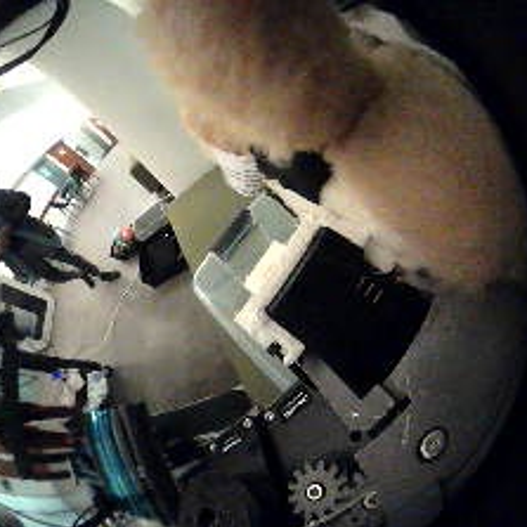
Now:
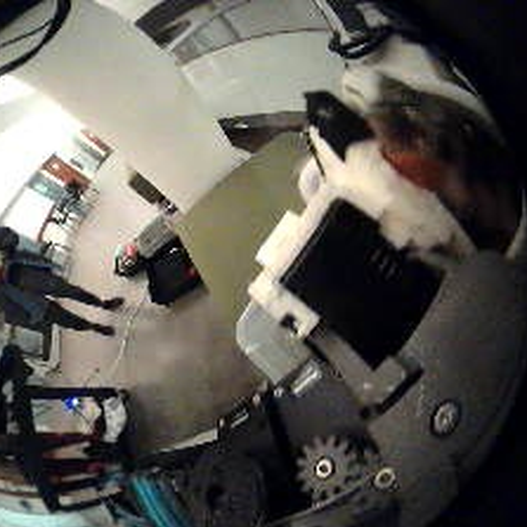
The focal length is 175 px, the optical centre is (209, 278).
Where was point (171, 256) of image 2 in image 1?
[163, 241]
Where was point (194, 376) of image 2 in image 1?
[175, 355]
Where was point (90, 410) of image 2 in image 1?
[74, 381]
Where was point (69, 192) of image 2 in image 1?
[73, 178]
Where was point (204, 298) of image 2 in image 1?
[189, 281]
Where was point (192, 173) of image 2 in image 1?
[187, 164]
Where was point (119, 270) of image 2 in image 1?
[114, 253]
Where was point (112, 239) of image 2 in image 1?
[110, 224]
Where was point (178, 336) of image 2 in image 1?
[163, 316]
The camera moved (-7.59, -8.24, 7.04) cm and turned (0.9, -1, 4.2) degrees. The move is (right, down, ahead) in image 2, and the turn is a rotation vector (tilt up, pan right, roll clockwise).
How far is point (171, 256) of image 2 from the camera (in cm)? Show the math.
In image 1: (163, 241)
Lens distortion: small
Corrected for the turn = (163, 241) rotated by (-0.9, 1, -4.2) degrees = (164, 247)
Shift in y = 247 − 256 = -9 px, too small to triangulate
Depth by eye ≈ 144.6 cm
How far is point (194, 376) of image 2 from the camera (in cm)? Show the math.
In image 1: (175, 355)
Lens distortion: too large to triangulate
Depth by eye ≈ 103.7 cm
